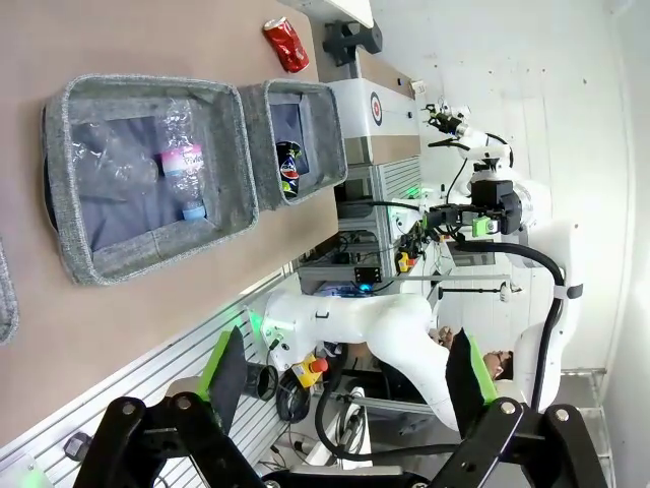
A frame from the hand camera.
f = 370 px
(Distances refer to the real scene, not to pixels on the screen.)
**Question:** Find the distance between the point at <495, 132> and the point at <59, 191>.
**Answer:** Roughly 326 cm.

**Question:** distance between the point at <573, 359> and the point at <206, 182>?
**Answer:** Best guess: 393 cm.

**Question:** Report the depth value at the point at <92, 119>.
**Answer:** It's roughly 36 cm from the lens.

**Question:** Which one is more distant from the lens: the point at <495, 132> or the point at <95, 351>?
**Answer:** The point at <495, 132> is further away.

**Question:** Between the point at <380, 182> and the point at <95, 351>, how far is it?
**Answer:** Just about 164 cm.

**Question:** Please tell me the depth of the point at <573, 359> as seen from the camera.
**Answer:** I'd say 312 cm.

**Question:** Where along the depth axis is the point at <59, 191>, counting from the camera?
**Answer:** Somewhere near 30 cm.

